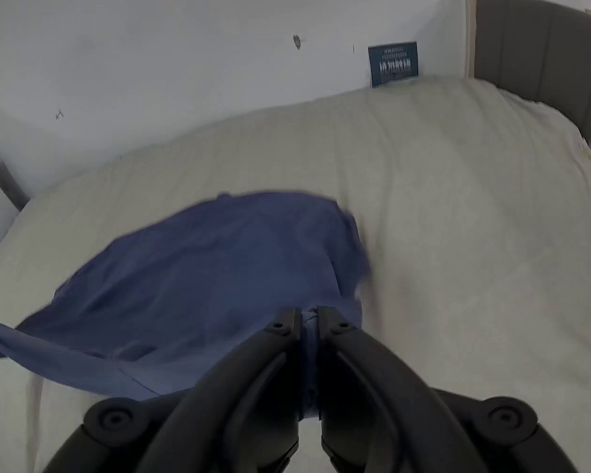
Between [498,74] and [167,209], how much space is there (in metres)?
0.932

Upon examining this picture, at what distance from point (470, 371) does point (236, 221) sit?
366mm

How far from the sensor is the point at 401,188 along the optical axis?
405 millimetres

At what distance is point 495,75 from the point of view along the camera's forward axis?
53.0 cm

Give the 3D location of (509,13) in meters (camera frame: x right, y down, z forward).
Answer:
(0.558, -0.554, 0.367)

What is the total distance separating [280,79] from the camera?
0.759 meters

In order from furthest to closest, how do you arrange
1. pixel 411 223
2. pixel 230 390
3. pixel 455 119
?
1. pixel 455 119
2. pixel 411 223
3. pixel 230 390

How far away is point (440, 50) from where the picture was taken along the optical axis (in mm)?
676

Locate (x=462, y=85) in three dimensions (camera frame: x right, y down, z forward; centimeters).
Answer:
(48.4, -42.3, 58.9)

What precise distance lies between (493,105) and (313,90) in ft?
1.833

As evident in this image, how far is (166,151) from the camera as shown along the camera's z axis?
0.742 meters

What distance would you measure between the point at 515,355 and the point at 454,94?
0.648m

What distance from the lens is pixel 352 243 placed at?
0.345 metres

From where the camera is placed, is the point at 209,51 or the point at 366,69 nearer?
the point at 209,51

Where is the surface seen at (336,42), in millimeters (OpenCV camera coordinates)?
(124, -595, 676)

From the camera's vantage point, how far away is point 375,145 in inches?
19.56

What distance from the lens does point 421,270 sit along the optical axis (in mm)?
313

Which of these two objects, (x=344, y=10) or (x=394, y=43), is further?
(x=394, y=43)

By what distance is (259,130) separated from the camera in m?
0.675

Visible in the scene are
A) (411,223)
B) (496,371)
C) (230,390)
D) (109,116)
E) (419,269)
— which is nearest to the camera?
(230,390)

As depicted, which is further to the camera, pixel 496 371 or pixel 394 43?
pixel 394 43

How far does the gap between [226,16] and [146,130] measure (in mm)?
497

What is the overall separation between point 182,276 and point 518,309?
43.7 centimetres
